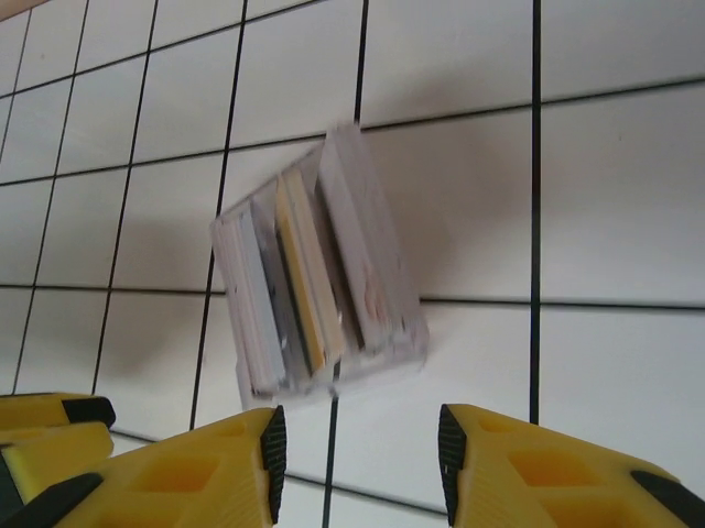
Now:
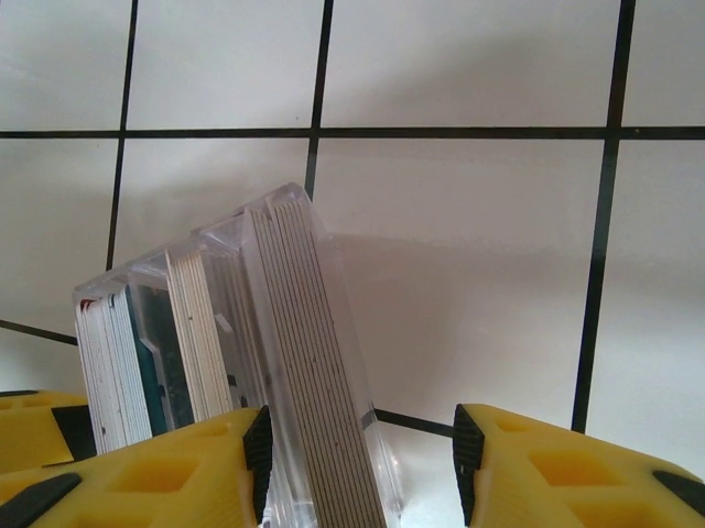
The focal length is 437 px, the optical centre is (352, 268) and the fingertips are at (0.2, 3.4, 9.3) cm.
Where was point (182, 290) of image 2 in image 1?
[290, 194]
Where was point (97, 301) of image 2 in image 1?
[231, 218]
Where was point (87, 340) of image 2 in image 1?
[226, 247]
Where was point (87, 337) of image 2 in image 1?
[225, 244]
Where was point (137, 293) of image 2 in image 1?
[256, 212]
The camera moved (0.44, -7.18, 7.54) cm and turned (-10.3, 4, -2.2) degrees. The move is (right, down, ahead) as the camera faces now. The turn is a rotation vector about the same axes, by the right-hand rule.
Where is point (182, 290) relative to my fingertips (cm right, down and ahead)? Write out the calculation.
In image 1: (290, 194)
Lens distortion: small
Corrected for the turn = (290, 194) rotated by (10.3, -4, 2.2) degrees = (259, 105)
Disparity in y = 105 − 290 = -185 px
Pixels from centre = 105 − 268 = -163 px
Depth = (focal length × move down − pixels from centre × move ahead) / disparity = (437 × (-7.18) − (-163) × 7.54) / (-185) = (-3137.66 − (-1229.02)) / (-185) = -1908.64 / (-185) = 10.3 cm
Right of the camera = (x − centre x) × depth / focal length = (182 − 352) × 10.3 / 437 = -4.0 cm
Down from the camera = (y − centre y) × depth / focal length = (290 − 268) × 10.3 / 437 = 0.5 cm
From the fingertips = (right, down, depth) − fingertips = (-4.0, 0.5, 10.3) − (0.2, 3.4, 9.3) = (-4.2, -2.9, 1.0) cm
Would closing now pinch that exact spot? no
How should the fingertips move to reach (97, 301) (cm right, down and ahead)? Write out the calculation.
In image 1: (231, 218)
Lens distortion: small
Corrected for the turn = (231, 218) rotated by (10.3, -4, 2.2) degrees = (196, 128)
Disparity in y = 128 − 301 = -173 px
Pixels from centre = 128 − 268 = -140 px
Depth = (focal length × move down − pixels from centre × move ahead) / disparity = (437 × (-7.18) − (-140) × 7.54) / (-173) = (-3137.66 − (-1055.6)) / (-173) = -2082.06 / (-173) = 12.0 cm
Right of the camera = (x − centre x) × depth / focal length = (97 − 352) × 12.0 / 437 = -7.0 cm
Down from the camera = (y − centre y) × depth / focal length = (301 − 268) × 12.0 / 437 = 0.9 cm
From the fingertips = (right, down, depth) − fingertips = (-7.0, 0.9, 12.0) − (0.2, 3.4, 9.3) = (-7.2, -2.5, 2.7) cm
Would closing now pinch that exact spot? no
